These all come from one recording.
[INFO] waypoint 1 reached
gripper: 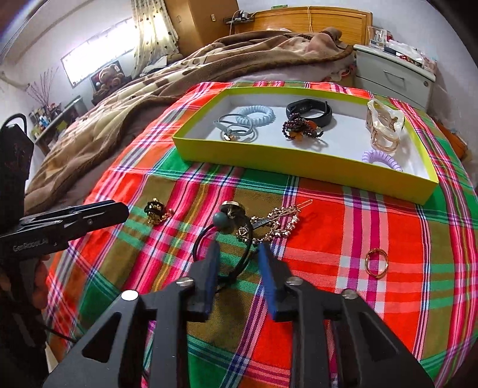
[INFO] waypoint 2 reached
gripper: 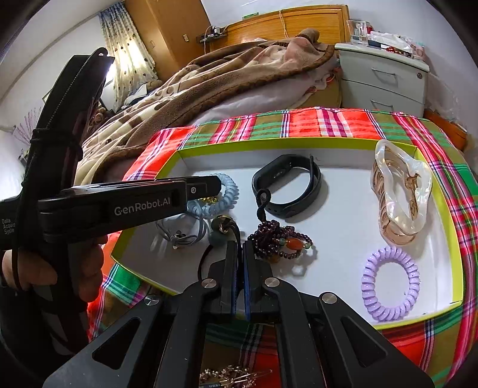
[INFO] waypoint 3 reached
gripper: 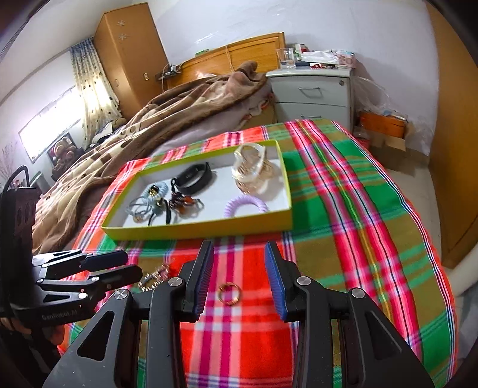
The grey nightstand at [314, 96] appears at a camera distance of 0.684 m.
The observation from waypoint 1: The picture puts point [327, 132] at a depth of 0.191 m.
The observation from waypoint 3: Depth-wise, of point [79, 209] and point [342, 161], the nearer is point [342, 161].
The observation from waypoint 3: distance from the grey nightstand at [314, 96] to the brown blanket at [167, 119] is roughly 0.639 m
